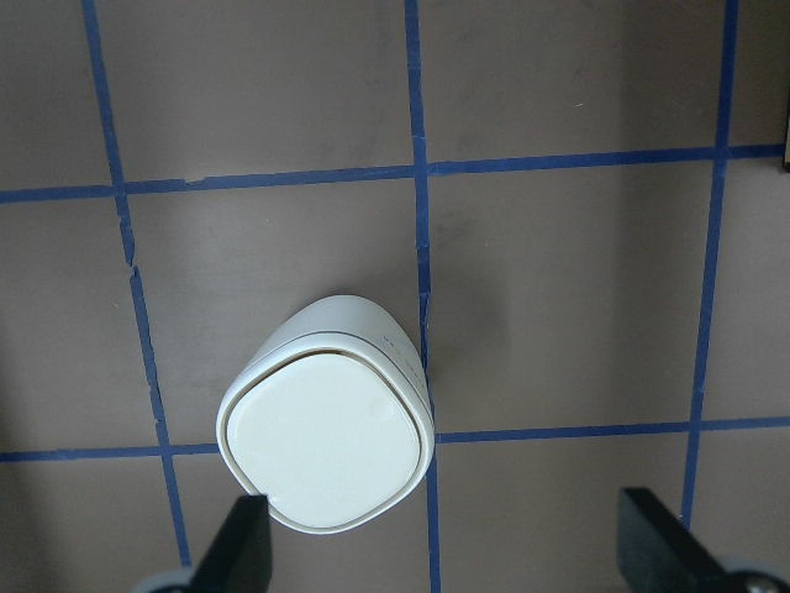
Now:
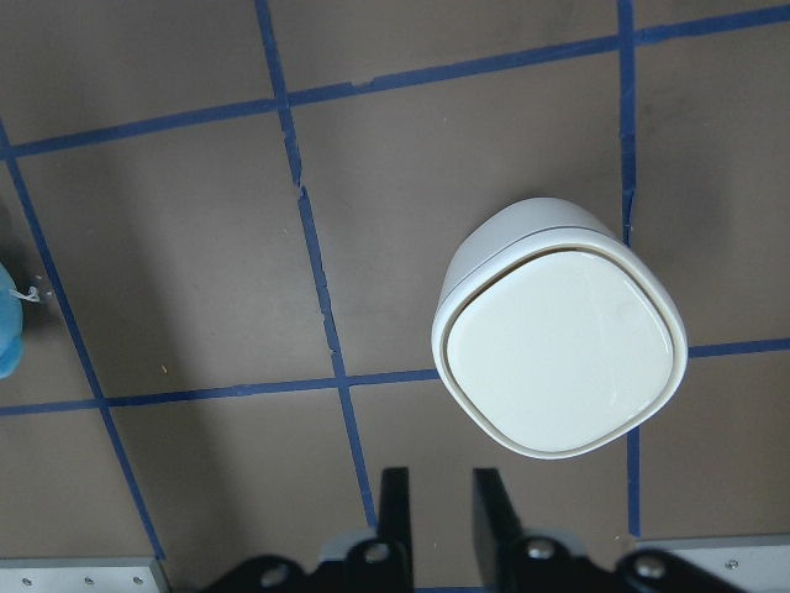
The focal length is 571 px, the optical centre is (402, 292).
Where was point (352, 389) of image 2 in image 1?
[175, 458]
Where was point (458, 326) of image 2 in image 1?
[237, 411]
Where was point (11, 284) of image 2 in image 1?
out of view
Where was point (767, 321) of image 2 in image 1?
[542, 412]
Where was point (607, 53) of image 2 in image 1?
[406, 179]
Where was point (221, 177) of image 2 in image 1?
[56, 251]
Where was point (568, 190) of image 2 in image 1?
[374, 289]
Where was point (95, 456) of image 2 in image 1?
out of view
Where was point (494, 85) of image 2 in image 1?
[310, 196]
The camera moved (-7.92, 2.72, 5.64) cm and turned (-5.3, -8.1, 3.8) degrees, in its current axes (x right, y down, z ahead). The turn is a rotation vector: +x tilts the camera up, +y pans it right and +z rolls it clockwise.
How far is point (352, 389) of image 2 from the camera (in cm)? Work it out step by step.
In image 1: (175, 458)
Lens distortion: small
Without the rotation = (175, 458) rotated by (5.3, 8.1, -3.8) degrees = (277, 407)
Shift in x = 277 - 352 = -75 px
Pixels from centre = 277 - 402 = -125 px
Depth = (focal length * move right - pixels from centre * move ahead) / shift = (571 * (-7.92) - (-125) * 5.64) / (-75) = (-4522.32 - (-705)) / (-75) = -3817.32 / (-75) = 50.9 cm
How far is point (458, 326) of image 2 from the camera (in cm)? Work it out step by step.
In image 1: (237, 411)
Lens distortion: small
Without the rotation = (237, 411) rotated by (5.3, 8.1, -3.8) degrees = (329, 362)
Shift in x = 329 - 458 = -129 px
Pixels from centre = 329 - 402 = -73 px
Depth = (focal length * move right - pixels from centre * move ahead) / shift = (571 * (-7.92) - (-73) * 5.64) / (-129) = (-4522.32 - (-411.72)) / (-129) = -4110.6 / (-129) = 31.9 cm
